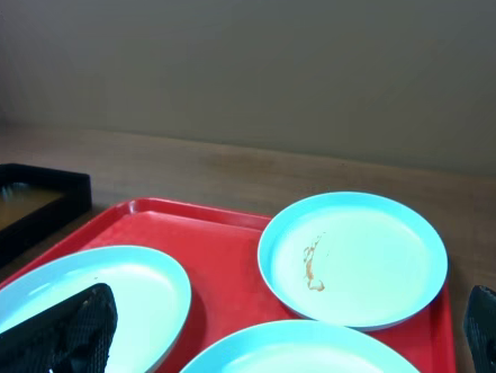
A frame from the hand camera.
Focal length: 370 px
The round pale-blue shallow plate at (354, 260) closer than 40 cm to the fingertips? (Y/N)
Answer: Y
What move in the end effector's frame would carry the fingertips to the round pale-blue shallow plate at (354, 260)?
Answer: right by 6.7 cm, down by 17.8 cm, forward by 24.1 cm
